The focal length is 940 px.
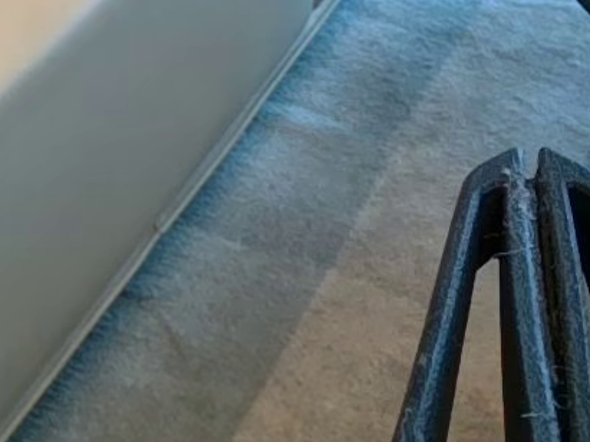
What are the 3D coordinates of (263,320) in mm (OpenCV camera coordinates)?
(-30, 109, 1035)

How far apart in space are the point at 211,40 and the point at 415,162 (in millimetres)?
374

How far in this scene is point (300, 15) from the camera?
1.138 metres

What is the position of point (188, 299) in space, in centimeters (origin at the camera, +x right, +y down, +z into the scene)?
(-11.1, 8.7, 106.5)

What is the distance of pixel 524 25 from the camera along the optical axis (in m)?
1.381

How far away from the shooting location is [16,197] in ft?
2.264

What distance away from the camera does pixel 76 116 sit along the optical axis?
2.391 ft

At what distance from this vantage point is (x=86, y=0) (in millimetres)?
704

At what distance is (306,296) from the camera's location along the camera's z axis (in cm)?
105.8

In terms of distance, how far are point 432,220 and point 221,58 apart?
0.332 m

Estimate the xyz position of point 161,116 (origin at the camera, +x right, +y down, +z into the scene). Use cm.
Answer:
(-11.3, -9.1, 86.3)

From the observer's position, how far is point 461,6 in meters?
1.420

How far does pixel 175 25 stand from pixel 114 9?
103 millimetres

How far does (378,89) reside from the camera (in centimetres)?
129.8

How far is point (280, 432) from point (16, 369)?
0.896 ft

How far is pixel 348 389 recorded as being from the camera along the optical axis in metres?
0.966
